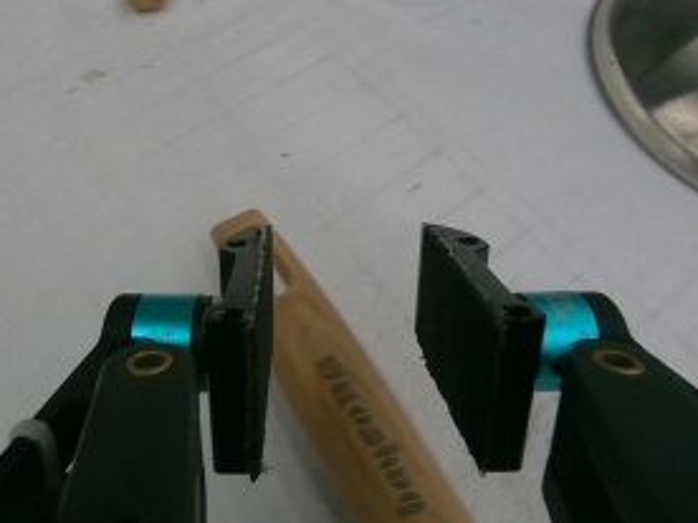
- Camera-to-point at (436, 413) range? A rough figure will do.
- 15 cm
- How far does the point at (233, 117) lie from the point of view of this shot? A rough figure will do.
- 19 cm
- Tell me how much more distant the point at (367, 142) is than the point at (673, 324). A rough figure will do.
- 3 cm
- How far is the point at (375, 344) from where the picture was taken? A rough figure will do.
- 15 cm
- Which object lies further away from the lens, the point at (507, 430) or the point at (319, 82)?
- the point at (319, 82)
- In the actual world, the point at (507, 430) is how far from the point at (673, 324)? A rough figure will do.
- 11 cm
